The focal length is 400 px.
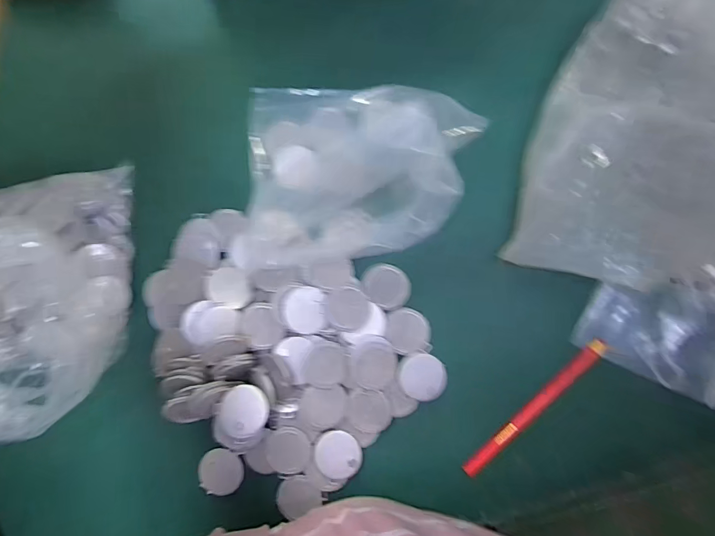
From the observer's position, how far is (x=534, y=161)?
34.7cm

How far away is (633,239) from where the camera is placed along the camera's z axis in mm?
336

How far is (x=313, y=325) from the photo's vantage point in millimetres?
345

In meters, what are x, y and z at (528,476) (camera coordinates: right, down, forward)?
(0.145, 0.179, 0.351)

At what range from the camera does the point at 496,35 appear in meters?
0.37

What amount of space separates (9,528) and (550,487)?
1.692 ft

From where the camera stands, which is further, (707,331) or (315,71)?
(315,71)

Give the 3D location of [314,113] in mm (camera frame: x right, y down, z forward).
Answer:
(-41, -145, 378)

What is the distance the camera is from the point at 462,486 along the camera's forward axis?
1.158 ft

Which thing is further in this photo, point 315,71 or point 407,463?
point 315,71

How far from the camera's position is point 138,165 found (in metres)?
0.39

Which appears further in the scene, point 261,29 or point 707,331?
point 261,29

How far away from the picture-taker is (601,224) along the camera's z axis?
1.119ft

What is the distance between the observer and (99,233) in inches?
14.37

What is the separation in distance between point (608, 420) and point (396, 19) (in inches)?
16.40

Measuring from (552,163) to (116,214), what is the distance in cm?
39.5

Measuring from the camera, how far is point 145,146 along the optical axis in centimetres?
39.4

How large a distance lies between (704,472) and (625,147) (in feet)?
0.87

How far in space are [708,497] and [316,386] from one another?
316 millimetres

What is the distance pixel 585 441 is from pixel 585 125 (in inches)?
10.32

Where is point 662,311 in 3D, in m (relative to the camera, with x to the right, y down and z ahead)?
(0.248, 0.036, 0.343)
